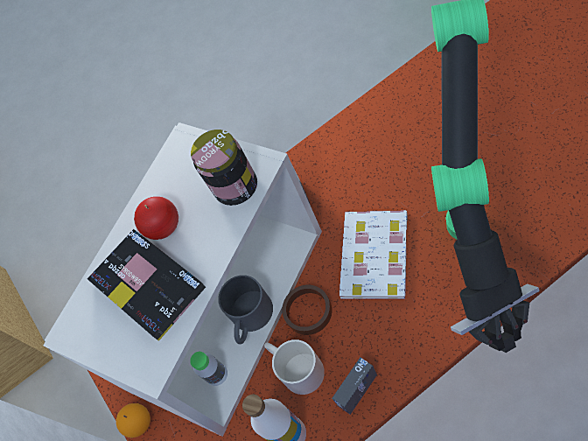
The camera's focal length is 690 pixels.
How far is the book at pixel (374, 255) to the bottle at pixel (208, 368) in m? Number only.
0.37
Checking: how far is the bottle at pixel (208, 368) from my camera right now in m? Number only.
1.20
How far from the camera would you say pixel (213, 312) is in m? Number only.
1.34
